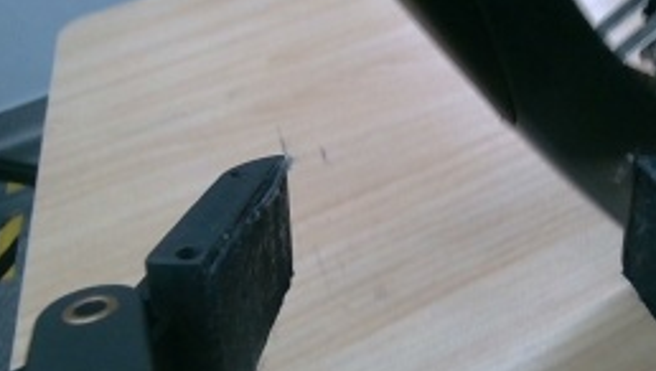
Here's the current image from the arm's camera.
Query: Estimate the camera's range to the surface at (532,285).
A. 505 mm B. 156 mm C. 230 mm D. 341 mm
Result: C.
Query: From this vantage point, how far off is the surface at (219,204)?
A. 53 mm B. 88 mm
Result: B.
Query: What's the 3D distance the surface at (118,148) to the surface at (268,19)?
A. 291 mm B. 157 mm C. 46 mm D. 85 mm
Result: B.
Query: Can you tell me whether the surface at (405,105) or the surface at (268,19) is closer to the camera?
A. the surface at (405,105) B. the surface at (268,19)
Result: A.
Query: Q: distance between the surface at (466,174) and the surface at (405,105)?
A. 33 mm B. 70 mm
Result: B.
